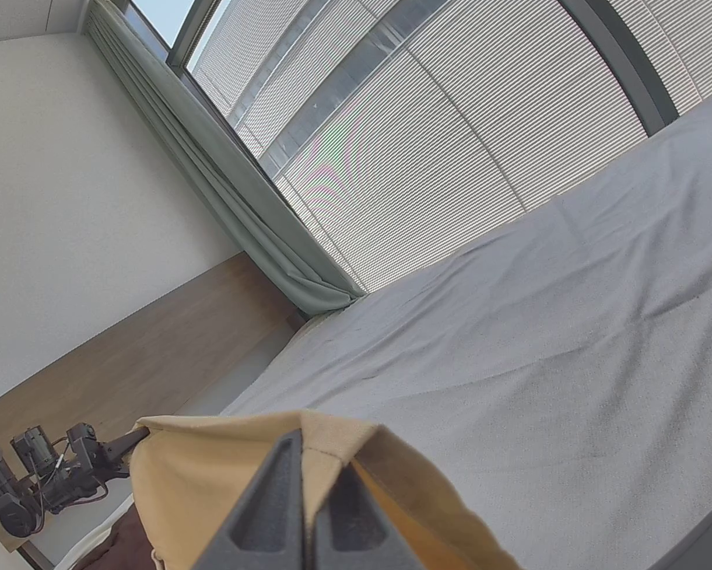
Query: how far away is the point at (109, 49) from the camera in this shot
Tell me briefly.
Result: Close to 1121 mm.
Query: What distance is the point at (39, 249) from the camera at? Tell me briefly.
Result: Somewhere near 741 mm.
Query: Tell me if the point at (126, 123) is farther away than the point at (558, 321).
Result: Yes
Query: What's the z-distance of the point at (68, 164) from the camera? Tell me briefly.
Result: The depth is 917 mm.
